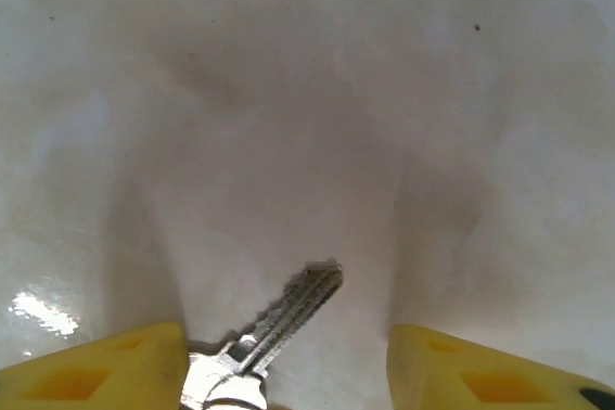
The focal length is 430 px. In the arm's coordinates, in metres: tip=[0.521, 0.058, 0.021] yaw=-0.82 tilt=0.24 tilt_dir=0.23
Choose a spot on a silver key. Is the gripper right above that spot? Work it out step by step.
Silver key: pixel (287, 319)
Spot straight below the gripper: (284, 337)
Gap right in the picture ~ 0.001 m
Gap up in the picture ~ 0.005 m
Picture right, in the arm's axes = (cos(yaw), sin(yaw)) = (cos(-0.82), sin(-0.82)) = (0.682, -0.731)
Picture up, in the arm's axes = (-sin(yaw), cos(yaw)) = (0.731, 0.682)
Move = gap right * picture right + gap up * picture up = 0.001 * (0.682, -0.731) + 0.005 * (0.731, 0.682) = (0.004, 0.003) m
New position = tip + move = (0.521, 0.058) + (0.004, 0.003) = (0.525, 0.061) m
Length of the move = sqrt(0.004**2 + 0.003**2) = 0.005 m
Lined up (within 0.02 m)? 0.005 < 0.02, so yes
